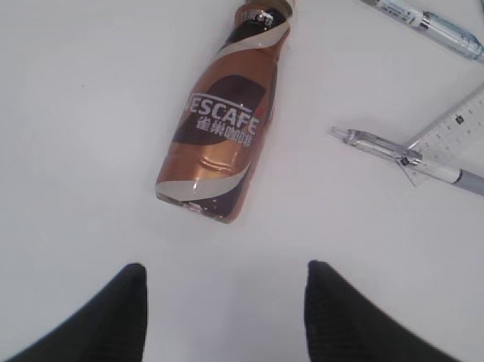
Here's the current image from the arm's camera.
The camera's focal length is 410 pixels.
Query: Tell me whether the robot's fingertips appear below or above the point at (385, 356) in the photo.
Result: Above.
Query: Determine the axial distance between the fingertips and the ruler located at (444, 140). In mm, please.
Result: 184 mm.
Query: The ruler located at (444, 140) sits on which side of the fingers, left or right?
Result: Right.
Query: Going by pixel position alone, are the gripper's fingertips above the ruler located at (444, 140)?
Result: No.
